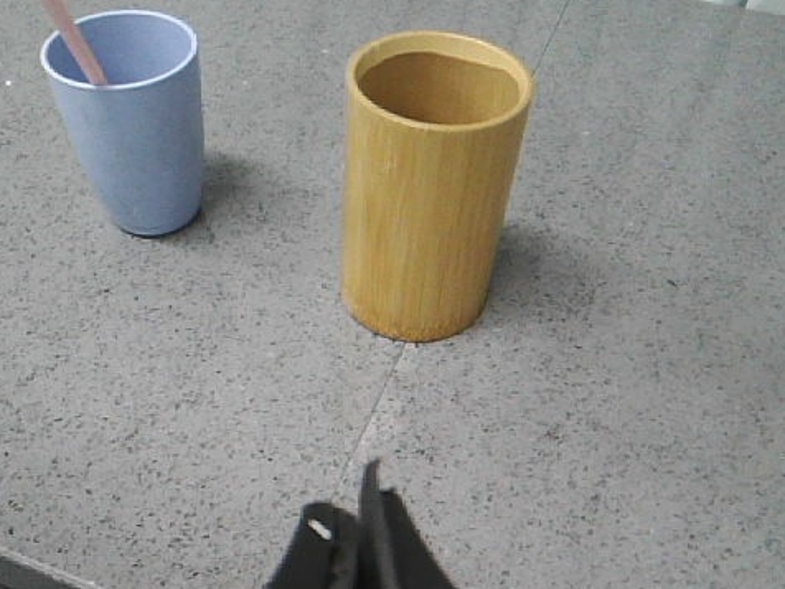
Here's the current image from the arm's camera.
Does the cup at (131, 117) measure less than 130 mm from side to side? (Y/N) Y
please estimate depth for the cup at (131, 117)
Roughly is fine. 41 cm
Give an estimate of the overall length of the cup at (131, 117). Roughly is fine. 12 cm
